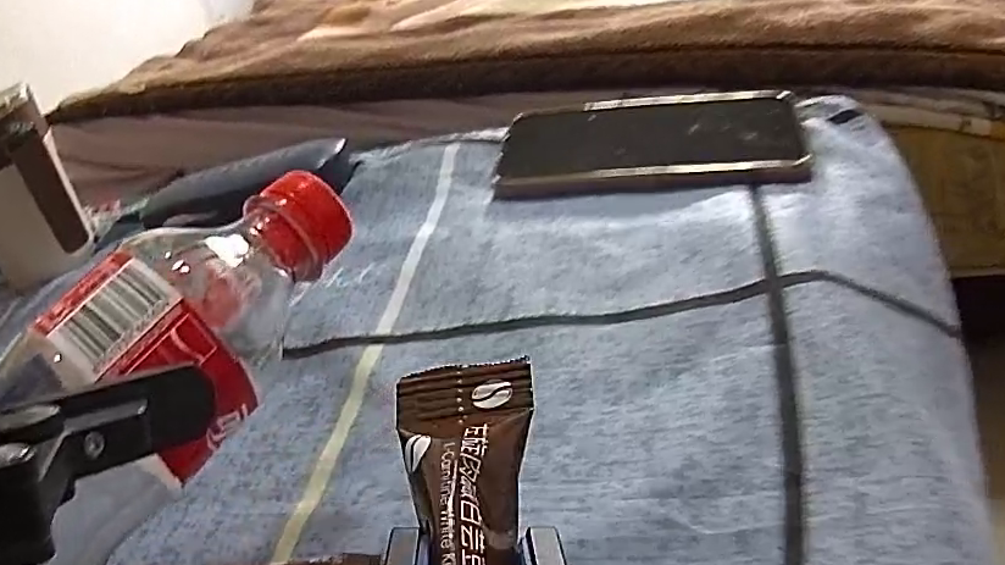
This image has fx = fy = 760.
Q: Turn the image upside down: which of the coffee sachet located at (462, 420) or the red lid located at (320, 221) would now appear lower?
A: the red lid
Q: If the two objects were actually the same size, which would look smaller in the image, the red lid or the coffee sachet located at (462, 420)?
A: the red lid
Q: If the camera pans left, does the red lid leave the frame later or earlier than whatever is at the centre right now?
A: later
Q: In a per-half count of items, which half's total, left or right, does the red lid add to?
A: left
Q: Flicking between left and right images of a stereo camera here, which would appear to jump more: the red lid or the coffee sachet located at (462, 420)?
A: the coffee sachet
